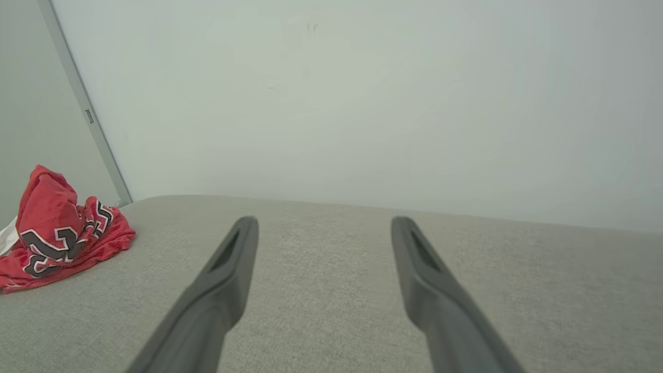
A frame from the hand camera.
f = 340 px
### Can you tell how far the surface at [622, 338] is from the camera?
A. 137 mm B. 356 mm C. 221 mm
C

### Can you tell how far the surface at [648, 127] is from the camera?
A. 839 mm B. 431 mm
B

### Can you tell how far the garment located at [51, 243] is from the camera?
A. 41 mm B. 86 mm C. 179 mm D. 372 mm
D

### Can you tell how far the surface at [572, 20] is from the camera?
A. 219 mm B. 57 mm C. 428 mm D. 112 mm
C

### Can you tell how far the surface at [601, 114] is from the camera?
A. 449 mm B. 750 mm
A

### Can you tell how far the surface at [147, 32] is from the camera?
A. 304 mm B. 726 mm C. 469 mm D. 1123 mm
B

